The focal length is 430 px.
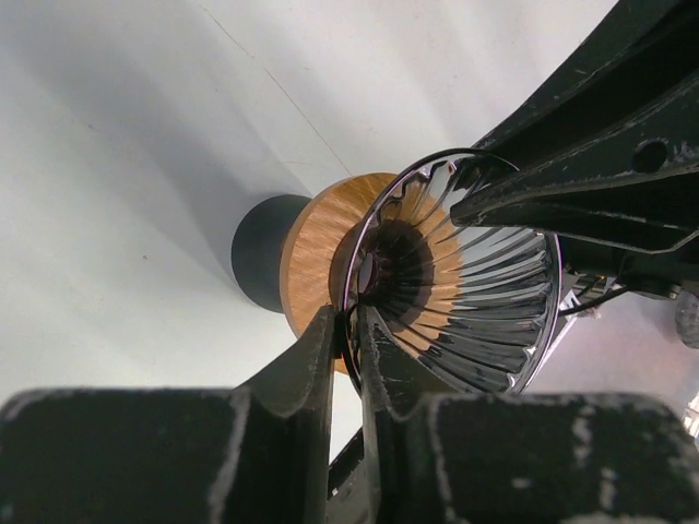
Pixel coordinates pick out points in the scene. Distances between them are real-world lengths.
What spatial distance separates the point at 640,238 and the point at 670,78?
5.9 centimetres

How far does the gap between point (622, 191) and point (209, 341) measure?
0.269 metres

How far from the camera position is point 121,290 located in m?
0.277

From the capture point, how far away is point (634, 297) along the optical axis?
592mm

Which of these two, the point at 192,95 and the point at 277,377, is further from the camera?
the point at 192,95

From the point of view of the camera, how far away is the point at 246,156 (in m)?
0.307

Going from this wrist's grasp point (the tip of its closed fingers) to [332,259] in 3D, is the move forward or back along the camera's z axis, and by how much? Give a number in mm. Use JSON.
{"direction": "forward", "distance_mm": 43}

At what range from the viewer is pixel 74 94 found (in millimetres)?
252

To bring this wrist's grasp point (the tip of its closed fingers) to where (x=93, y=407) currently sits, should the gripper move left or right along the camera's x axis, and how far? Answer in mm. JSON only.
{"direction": "left", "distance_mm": 19}

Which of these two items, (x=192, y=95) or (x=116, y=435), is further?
(x=192, y=95)

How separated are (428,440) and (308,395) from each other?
0.039 metres

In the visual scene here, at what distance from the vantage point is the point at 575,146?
12.9 centimetres

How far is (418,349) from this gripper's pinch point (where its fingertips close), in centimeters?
6.9

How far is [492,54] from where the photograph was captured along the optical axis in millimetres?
412

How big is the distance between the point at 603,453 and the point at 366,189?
17.1 centimetres

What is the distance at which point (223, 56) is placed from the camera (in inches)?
11.48

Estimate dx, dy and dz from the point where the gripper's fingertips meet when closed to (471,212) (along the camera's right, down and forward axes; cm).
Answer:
(4.7, -3.8, 1.5)

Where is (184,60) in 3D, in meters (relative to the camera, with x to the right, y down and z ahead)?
(-0.112, -0.135, 0.279)

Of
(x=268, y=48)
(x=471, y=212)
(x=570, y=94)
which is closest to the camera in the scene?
(x=570, y=94)

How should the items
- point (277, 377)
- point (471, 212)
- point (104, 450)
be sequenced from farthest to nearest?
point (471, 212) → point (277, 377) → point (104, 450)

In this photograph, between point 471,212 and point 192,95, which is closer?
point 471,212

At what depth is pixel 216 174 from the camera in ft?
0.979

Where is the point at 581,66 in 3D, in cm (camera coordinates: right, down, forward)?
(6.9, -6.0, 12.7)

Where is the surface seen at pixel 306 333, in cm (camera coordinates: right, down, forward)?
(-1.3, 1.9, 11.7)

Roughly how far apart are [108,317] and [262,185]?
0.137m

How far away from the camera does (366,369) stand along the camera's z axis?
0.309ft
